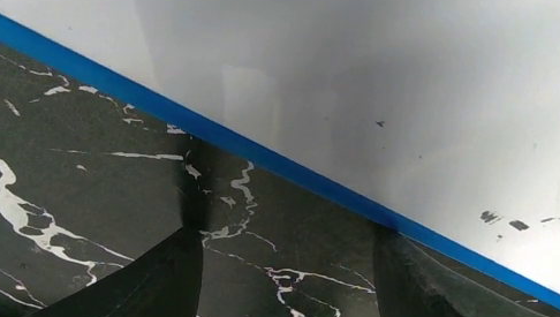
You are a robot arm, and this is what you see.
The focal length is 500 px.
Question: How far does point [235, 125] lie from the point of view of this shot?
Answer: I'd say 11 centimetres.

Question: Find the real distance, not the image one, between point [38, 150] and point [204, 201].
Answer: Approximately 4 centimetres.

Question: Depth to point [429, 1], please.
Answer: 9 centimetres, roughly.

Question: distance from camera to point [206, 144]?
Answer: Approximately 12 centimetres.

